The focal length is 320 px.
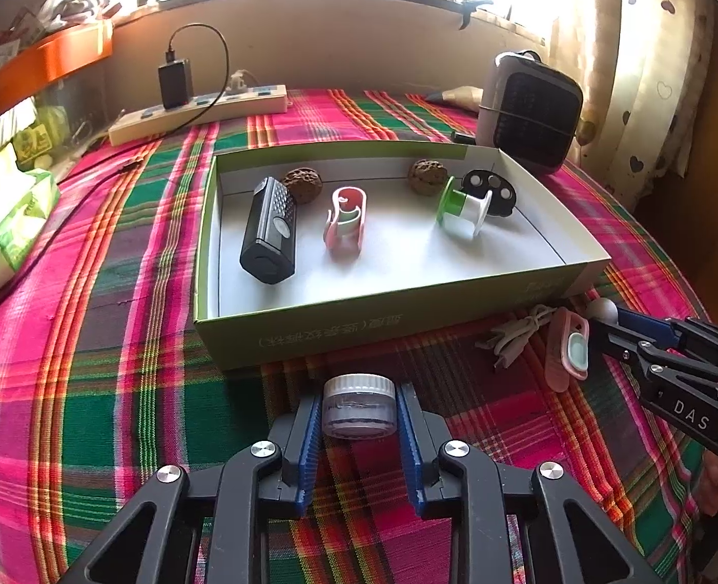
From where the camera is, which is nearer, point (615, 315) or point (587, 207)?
point (615, 315)

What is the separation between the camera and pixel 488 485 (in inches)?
2.32

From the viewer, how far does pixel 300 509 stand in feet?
0.198

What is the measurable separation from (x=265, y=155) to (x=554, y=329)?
0.701ft

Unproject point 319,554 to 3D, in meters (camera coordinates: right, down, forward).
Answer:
(-0.014, 0.093, 0.083)

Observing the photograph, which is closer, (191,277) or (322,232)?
(191,277)

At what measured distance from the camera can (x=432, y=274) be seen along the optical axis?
177 millimetres

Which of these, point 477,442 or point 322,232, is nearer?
point 477,442

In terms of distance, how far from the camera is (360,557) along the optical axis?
84 millimetres

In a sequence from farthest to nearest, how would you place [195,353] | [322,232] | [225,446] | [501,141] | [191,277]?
[501,141] > [322,232] > [191,277] > [195,353] > [225,446]

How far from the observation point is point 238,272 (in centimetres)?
16.3

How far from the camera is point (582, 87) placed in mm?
365

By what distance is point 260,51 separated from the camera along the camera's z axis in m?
0.424

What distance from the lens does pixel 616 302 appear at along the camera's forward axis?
0.188 m

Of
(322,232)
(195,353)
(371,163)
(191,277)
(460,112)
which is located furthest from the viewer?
(460,112)

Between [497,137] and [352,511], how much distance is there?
0.347 metres

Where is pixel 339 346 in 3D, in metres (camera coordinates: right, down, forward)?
(-0.008, 0.024, 0.136)

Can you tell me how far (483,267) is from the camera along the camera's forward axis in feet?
0.615

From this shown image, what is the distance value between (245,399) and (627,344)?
19.6 cm

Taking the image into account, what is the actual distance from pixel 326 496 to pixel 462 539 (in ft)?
0.223

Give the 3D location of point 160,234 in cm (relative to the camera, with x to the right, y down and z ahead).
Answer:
(-13.6, -4.1, 18.3)

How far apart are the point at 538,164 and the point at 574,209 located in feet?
0.218

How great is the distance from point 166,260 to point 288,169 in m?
0.106
